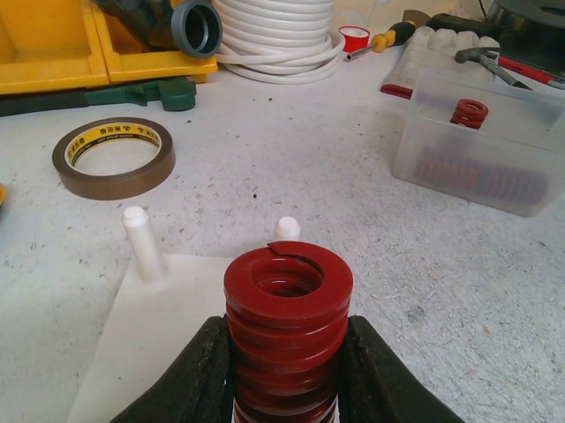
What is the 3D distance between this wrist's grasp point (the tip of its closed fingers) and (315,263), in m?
0.022

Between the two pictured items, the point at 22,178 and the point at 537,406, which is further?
the point at 22,178

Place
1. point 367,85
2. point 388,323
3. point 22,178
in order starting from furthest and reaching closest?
1. point 367,85
2. point 22,178
3. point 388,323

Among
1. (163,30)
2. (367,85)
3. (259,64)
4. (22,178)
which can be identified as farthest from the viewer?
(367,85)

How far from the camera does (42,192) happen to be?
284mm

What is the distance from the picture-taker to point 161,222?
10.68 inches

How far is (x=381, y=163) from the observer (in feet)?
1.147

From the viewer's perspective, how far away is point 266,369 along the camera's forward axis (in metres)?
0.080

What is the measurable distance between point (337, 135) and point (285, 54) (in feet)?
0.452

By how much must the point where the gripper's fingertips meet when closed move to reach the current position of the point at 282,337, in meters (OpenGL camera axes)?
(-0.002, 0.007, 0.020)

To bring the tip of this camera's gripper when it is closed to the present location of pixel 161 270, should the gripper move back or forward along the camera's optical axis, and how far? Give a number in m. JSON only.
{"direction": "forward", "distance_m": 0.118}

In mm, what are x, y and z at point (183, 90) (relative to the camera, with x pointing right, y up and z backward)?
(-116, 139, -379)

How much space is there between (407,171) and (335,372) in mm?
269

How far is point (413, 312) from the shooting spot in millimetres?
233

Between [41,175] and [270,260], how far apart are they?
295mm

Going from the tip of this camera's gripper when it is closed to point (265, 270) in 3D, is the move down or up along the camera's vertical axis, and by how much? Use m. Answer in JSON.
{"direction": "up", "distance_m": 0.018}

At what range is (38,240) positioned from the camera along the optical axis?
250 mm

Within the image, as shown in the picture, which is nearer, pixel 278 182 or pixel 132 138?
pixel 278 182

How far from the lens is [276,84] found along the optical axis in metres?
0.454

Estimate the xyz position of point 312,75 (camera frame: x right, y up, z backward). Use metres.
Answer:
(0.034, 0.189, -0.462)

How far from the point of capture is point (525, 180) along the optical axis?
11.17 inches

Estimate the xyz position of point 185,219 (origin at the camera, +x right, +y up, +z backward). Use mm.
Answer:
(-82, -3, -276)

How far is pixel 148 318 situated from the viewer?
0.670 ft

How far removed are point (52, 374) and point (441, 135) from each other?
0.315 m

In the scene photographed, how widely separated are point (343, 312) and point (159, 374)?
14.6 cm

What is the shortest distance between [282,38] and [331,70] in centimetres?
9.0

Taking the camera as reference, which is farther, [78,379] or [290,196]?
[290,196]
